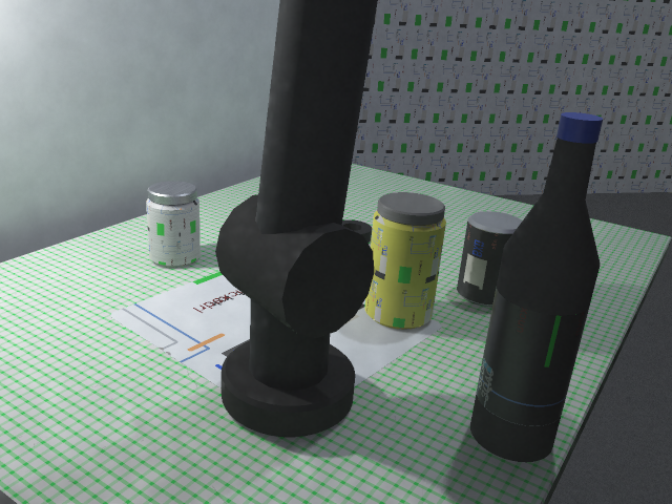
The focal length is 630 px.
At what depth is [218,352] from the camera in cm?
69.9

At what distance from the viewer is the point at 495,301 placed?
0.555 metres

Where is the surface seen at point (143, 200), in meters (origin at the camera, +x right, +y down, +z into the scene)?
(-0.353, -0.095, 1.144)

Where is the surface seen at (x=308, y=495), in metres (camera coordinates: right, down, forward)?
(-0.023, 0.199, 0.517)

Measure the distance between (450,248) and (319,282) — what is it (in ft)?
1.748

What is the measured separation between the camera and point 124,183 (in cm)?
109.6

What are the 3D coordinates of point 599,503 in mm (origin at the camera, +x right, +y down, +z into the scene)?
(734, 703, 1808)

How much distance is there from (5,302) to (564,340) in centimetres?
64.0

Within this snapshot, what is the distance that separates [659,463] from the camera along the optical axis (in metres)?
1.983

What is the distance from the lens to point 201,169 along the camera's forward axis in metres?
1.252

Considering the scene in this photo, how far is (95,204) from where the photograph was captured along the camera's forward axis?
1054 mm

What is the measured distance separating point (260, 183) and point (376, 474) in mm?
268

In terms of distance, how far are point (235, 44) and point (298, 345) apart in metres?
0.849

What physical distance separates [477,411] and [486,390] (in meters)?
0.031

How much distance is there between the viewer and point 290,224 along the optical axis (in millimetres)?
525

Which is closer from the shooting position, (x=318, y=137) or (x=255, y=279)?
(x=318, y=137)

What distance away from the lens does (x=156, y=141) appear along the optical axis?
113.4 centimetres

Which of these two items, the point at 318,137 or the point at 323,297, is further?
the point at 323,297

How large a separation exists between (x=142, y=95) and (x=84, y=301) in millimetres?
447

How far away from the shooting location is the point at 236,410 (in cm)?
58.3
